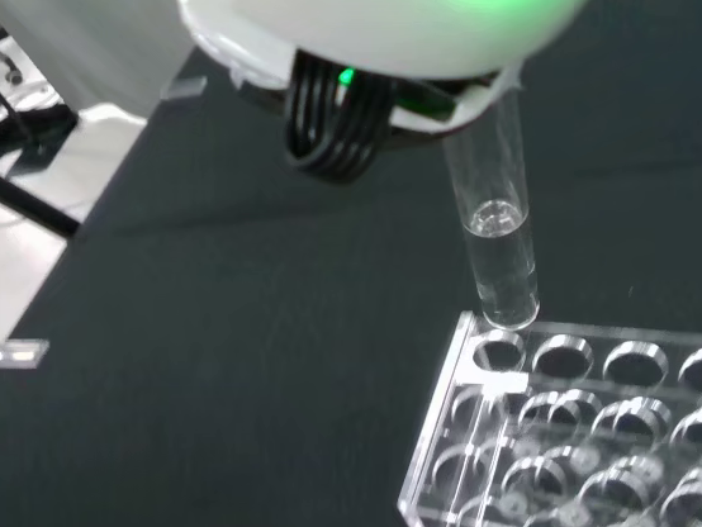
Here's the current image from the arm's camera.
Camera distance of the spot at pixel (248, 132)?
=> 61.0 cm
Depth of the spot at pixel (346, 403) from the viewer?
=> 39.2 cm
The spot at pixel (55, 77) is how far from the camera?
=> 162.4 cm
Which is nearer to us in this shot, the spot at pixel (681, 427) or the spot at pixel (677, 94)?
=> the spot at pixel (681, 427)
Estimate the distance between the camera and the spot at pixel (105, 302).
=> 51.5 cm
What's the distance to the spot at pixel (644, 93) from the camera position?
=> 48.8 cm
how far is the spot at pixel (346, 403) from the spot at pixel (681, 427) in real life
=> 15.3 cm
